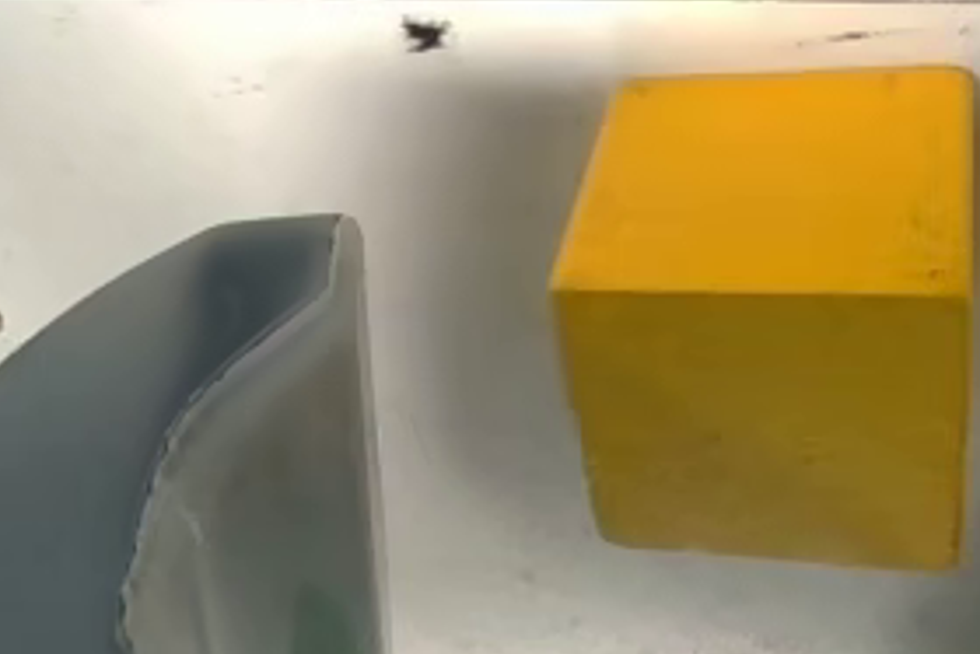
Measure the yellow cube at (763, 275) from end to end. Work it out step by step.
Physical size ≈ 5.5 cm
Opposite edges: (763, 75), (763, 557)
Apparent size = 557 - 75 = 482 px
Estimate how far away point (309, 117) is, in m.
0.185
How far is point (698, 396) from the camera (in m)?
0.142
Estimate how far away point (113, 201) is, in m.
0.209
